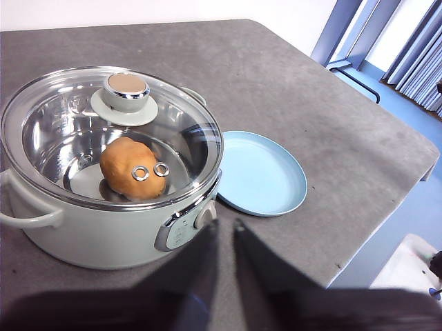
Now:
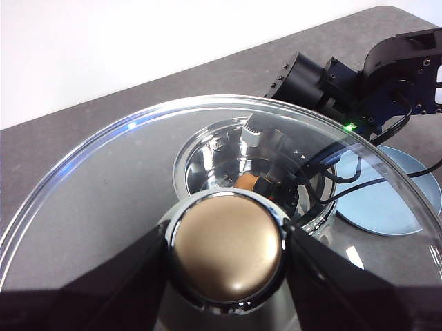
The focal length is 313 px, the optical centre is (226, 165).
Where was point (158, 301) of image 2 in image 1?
on the gripper
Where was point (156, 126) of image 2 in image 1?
out of view
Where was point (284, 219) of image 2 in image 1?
moved
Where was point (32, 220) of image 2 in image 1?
out of view
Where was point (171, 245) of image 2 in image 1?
moved
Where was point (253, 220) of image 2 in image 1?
moved
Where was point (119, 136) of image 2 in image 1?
out of view
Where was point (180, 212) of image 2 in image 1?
moved
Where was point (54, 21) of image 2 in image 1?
out of view
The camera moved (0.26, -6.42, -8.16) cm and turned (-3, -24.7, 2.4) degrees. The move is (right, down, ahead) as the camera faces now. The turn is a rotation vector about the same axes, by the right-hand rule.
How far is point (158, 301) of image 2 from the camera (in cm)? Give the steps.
Match in image 1: it moves with the camera, so can't triangulate
Estimated depth ≈ 10.6 cm
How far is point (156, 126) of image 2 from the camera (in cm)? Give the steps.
Match in image 1: out of view, so can't triangulate
Estimated depth ≈ 19.9 cm
